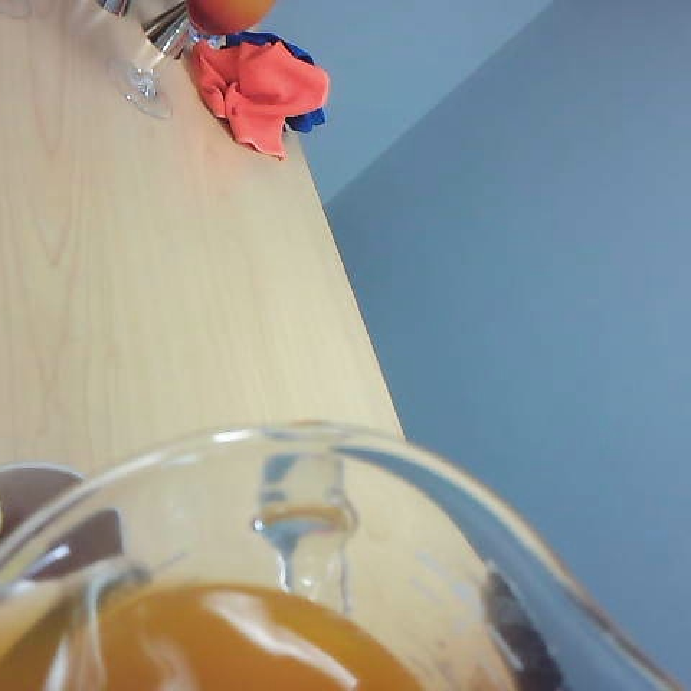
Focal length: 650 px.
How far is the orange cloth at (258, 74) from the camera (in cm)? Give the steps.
Actual span ≈ 11.1 cm
Edge pixels: (229, 121), (279, 42)
Span in pixels = √((279 - 229)² + (121 - 42)²) = 93 px
Depth = focal length · actual span / span in pixels = 650 · 11.1 / 93 = 77.6 cm
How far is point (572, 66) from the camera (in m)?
2.03
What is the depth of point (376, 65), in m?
2.17
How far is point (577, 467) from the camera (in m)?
1.67
